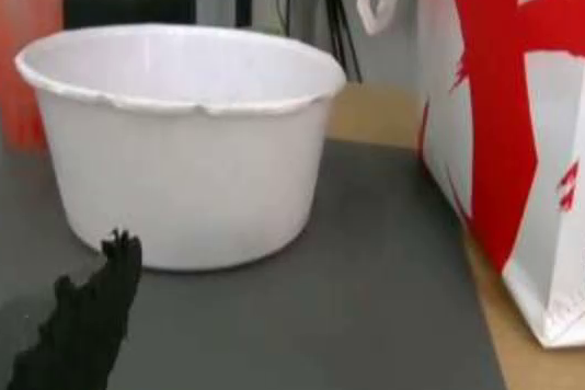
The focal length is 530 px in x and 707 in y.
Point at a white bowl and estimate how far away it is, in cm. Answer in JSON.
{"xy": [184, 128], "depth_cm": 31.0}
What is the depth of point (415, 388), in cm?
29.9
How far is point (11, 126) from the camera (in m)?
0.50
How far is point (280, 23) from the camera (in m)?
1.91
